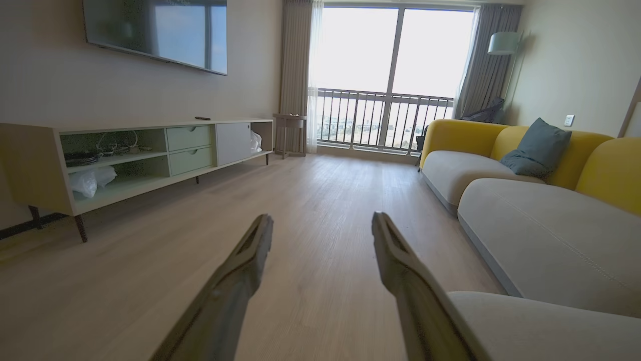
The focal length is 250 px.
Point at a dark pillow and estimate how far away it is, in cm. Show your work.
Location: (533, 161)
Endpoints: (519, 174), (559, 129)
Span in the image = √((559 − 519)² + (174 − 129)²) = 60 px
Physical span ≈ 32.5 cm
Distance from the camera = focal length × physical span ÷ span in the image = 250 × 32.5 ÷ 60 = 135.4 cm
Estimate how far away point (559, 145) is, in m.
1.340
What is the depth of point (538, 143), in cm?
147.3
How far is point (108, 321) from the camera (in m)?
0.706
